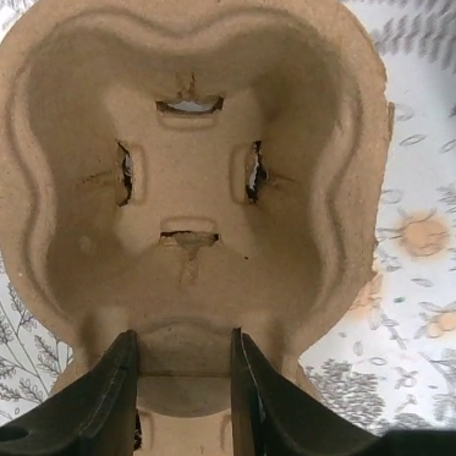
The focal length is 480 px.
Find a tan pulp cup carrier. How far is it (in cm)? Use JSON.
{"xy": [186, 135], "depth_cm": 16.9}
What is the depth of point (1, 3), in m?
0.194
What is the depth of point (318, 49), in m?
0.117
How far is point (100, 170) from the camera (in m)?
0.166
